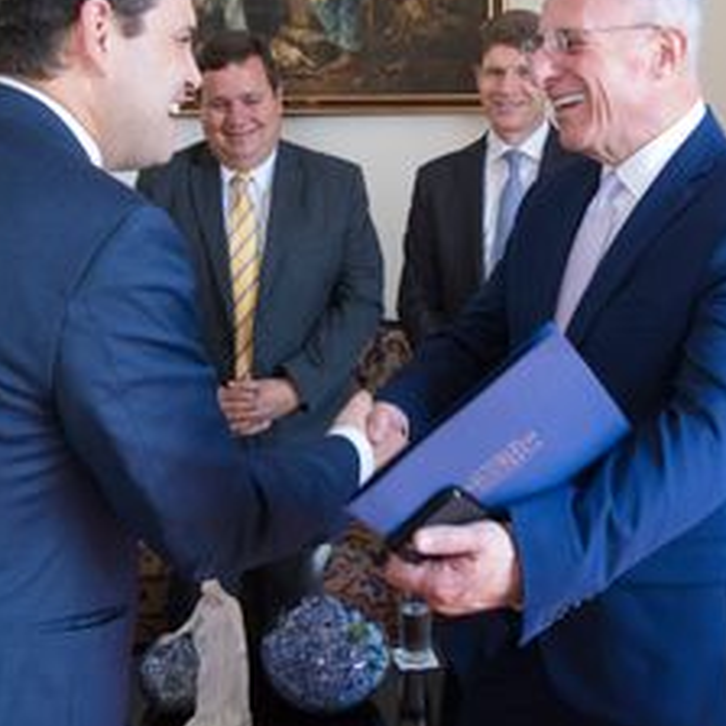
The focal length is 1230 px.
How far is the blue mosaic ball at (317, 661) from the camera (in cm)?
234.0
